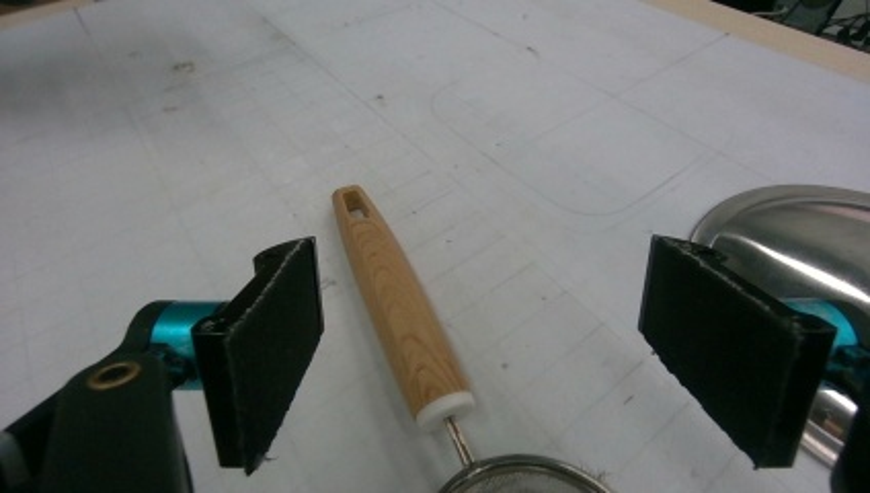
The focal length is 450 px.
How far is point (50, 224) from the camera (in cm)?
22.3
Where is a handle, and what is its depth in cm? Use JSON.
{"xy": [415, 344], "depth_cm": 14.7}
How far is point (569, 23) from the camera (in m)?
0.341
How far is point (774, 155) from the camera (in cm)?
23.6
